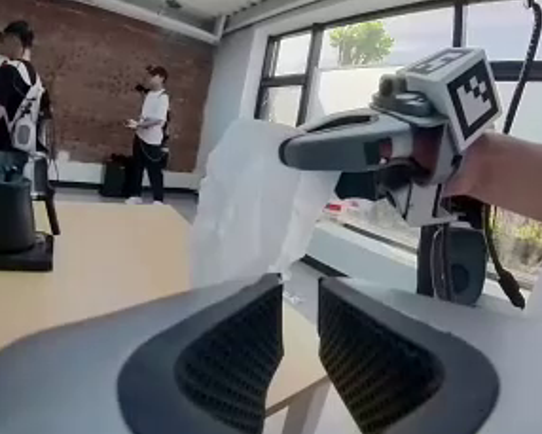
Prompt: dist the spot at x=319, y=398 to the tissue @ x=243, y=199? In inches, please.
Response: 17.1 inches

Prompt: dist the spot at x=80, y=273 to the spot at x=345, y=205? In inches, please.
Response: 93.2 inches

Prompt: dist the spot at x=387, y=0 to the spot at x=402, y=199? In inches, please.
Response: 110.4 inches

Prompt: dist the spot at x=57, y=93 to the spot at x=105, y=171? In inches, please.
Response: 48.1 inches

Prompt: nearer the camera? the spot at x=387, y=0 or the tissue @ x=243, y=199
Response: the tissue @ x=243, y=199

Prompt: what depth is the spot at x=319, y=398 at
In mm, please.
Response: 487 millimetres

